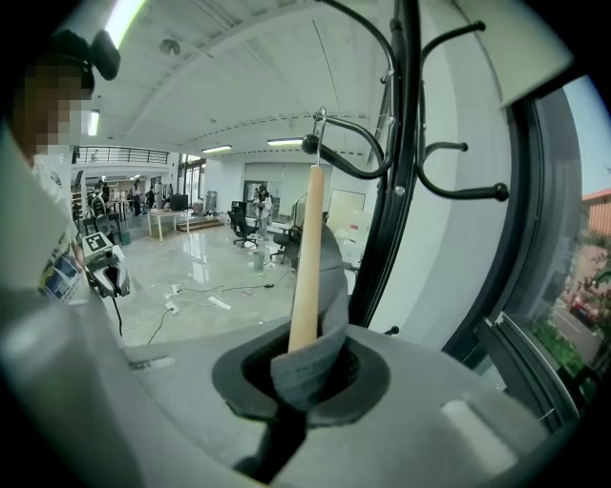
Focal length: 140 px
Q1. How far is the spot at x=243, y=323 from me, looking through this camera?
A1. 55.2 in

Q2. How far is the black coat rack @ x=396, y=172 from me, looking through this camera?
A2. 6.1 in

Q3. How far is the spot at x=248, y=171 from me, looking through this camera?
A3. 178.2 in

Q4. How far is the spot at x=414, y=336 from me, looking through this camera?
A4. 13.8 in

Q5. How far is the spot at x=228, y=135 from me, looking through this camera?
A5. 113.0 in

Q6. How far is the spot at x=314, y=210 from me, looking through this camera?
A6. 4.0 in

